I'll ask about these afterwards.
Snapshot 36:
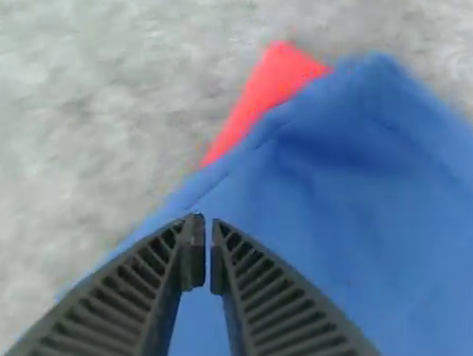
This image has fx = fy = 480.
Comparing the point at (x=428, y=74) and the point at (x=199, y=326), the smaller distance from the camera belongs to the point at (x=199, y=326).
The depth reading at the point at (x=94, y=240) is 228mm.
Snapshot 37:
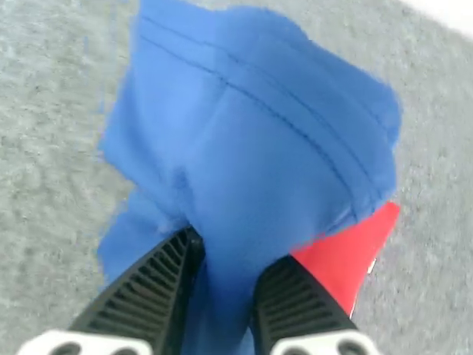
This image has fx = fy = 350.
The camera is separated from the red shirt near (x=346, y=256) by 245mm.
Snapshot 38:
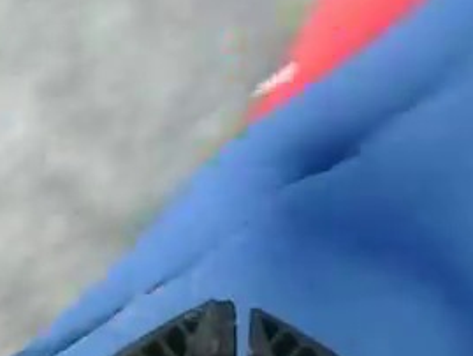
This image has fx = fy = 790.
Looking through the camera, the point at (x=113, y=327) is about 212mm away.
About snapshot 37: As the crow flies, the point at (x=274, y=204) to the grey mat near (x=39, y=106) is 240mm.
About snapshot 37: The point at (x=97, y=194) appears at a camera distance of 275mm.
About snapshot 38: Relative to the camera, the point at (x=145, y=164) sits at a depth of 205mm.
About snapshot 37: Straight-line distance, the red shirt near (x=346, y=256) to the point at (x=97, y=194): 194mm.
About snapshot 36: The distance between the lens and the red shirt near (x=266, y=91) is 240mm.
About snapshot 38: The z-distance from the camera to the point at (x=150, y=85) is 201mm.
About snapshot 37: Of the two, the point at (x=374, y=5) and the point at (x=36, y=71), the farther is the point at (x=374, y=5).
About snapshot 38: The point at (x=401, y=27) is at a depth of 199mm.
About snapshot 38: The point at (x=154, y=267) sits 209mm from the camera.
